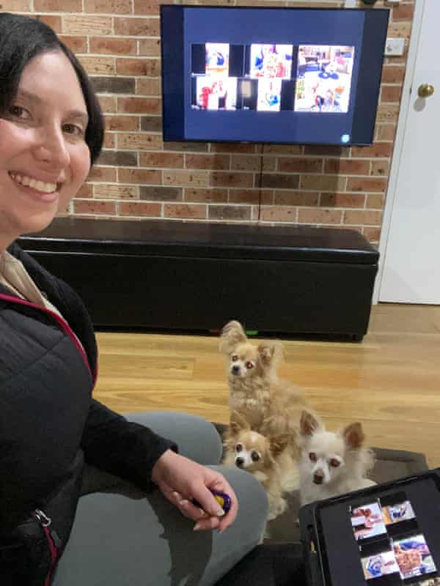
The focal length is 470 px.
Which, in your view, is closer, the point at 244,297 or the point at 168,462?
the point at 168,462

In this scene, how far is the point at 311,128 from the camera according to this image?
2.27 metres

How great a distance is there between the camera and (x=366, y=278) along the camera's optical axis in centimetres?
216

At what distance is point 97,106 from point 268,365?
0.98 metres

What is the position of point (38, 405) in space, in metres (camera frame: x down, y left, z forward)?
(0.15, 0.24, 0.62)

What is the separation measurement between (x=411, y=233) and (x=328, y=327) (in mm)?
804

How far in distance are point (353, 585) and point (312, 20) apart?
7.04 feet

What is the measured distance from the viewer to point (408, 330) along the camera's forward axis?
243 cm

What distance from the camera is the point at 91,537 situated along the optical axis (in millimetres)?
752

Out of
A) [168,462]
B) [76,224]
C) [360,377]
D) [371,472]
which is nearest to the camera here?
[168,462]

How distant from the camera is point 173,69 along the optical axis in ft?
7.27

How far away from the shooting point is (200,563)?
0.79 meters

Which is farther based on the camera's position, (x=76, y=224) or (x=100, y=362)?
(x=76, y=224)

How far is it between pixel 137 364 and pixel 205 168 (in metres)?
1.13

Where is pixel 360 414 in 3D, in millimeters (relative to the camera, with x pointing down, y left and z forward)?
(447, -517, 1748)

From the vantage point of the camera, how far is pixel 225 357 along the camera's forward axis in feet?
6.66

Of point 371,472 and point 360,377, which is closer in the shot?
point 371,472

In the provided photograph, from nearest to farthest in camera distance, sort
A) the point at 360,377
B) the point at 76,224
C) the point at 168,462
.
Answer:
the point at 168,462
the point at 360,377
the point at 76,224

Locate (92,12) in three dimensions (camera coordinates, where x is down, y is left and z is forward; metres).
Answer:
(-1.37, 0.62, 2.32)

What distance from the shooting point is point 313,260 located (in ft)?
7.06

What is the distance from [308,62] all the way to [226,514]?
77.8 inches

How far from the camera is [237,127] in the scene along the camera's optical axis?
229 centimetres

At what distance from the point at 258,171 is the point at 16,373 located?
7.00 feet
